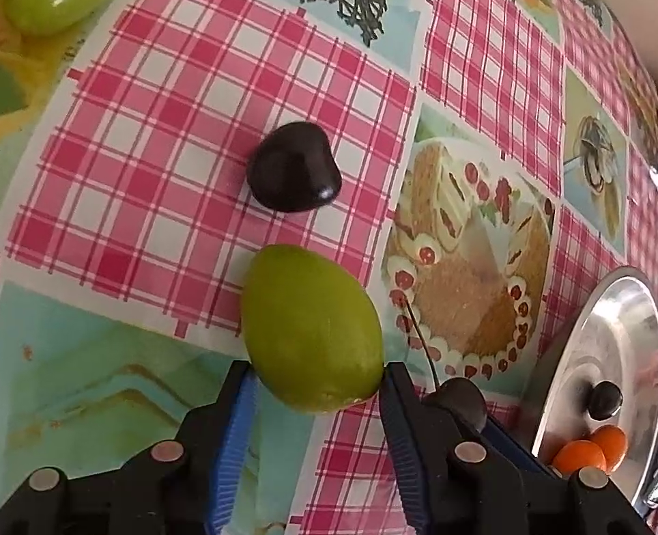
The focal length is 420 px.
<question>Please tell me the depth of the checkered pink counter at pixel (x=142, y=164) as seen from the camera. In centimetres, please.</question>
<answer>around 11.9 cm</answer>
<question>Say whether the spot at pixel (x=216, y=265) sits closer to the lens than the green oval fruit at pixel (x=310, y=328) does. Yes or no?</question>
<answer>no</answer>
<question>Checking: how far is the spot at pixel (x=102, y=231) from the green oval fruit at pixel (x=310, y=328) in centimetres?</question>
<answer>around 6.8 cm</answer>
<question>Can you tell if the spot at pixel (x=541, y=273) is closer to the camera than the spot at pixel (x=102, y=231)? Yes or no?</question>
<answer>no</answer>
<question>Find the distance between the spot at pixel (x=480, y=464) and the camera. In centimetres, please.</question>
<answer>around 7.2 cm</answer>
